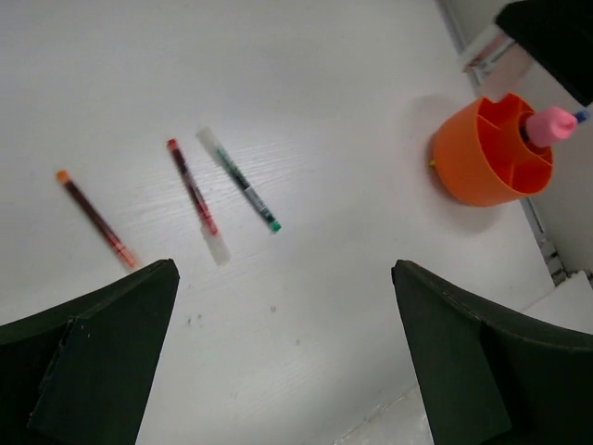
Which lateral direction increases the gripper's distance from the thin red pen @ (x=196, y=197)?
right
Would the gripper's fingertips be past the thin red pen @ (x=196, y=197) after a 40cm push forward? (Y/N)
Y.
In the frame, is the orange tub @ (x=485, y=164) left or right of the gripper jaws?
right
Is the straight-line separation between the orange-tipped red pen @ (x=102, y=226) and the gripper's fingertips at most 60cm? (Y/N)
Y.
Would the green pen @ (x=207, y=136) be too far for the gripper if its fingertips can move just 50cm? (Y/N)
N.
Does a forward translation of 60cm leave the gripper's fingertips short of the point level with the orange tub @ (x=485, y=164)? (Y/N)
N.
